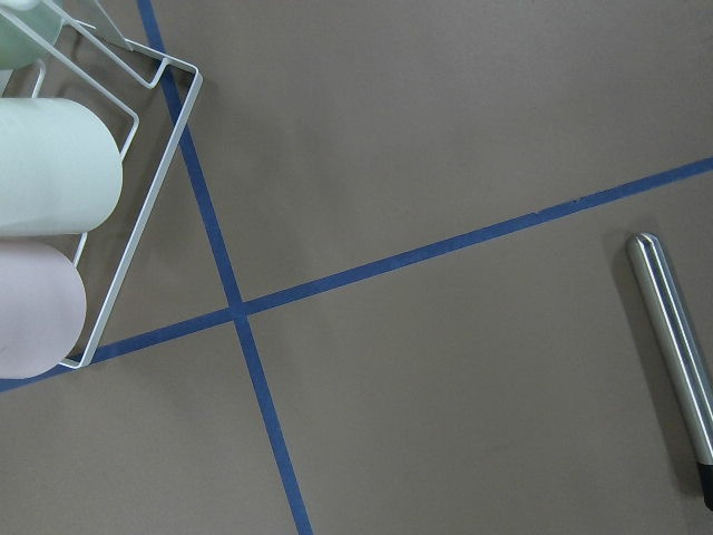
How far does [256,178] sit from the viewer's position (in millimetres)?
381

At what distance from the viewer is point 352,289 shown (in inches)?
15.01

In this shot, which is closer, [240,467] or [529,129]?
[240,467]

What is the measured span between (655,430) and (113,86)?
18.79 inches

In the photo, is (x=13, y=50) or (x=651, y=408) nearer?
(x=13, y=50)

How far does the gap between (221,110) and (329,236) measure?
12.2 cm

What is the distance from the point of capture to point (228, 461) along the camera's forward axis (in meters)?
0.37

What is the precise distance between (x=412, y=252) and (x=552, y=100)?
16.0 cm

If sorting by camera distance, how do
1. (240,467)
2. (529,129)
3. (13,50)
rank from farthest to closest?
(529,129) > (240,467) > (13,50)

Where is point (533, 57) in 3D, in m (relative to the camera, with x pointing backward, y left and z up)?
(-0.399, -0.136, 0.164)

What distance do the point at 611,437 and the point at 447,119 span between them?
0.880 ft

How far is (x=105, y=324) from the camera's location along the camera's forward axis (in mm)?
368

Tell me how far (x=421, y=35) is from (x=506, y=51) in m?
0.07

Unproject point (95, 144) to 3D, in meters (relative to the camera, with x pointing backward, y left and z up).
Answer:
(-0.274, 0.138, 0.067)

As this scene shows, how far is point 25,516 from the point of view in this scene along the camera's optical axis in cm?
35.9

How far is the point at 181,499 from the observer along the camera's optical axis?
366 millimetres

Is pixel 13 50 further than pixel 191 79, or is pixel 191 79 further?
pixel 191 79

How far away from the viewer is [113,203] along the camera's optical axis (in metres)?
0.29

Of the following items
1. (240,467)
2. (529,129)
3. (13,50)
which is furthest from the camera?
(529,129)

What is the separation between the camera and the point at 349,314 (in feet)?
1.25

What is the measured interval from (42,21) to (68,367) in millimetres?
223

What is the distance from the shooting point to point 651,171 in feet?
1.31

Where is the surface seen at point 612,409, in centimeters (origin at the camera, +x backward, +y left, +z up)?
(-38.8, -19.1, -10.4)
